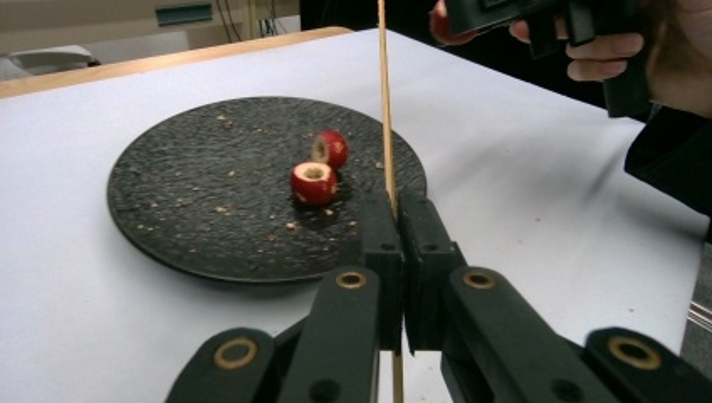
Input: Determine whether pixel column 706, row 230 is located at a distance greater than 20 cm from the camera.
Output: Yes
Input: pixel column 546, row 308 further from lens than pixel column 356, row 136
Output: No
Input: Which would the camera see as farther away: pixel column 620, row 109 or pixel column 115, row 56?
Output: pixel column 115, row 56
